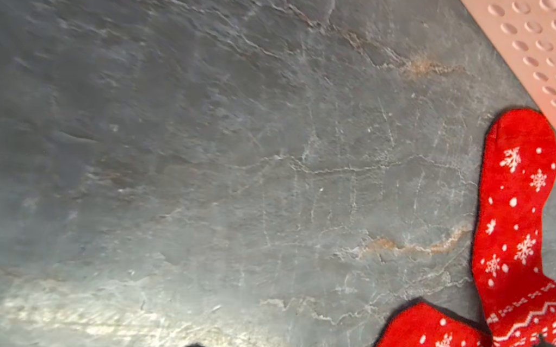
far object point <345, 119> vs point <90, 37> - Point <345, 119>
point <364, 133> depth (from camera) - 189 mm
Euclidean point <364, 133>–point <90, 37> - 121 mm
3D distance between point <345, 119> and point <211, 151> - 67 mm
farther from lens, point <409, 113> or point <267, 10> - Point <409, 113>
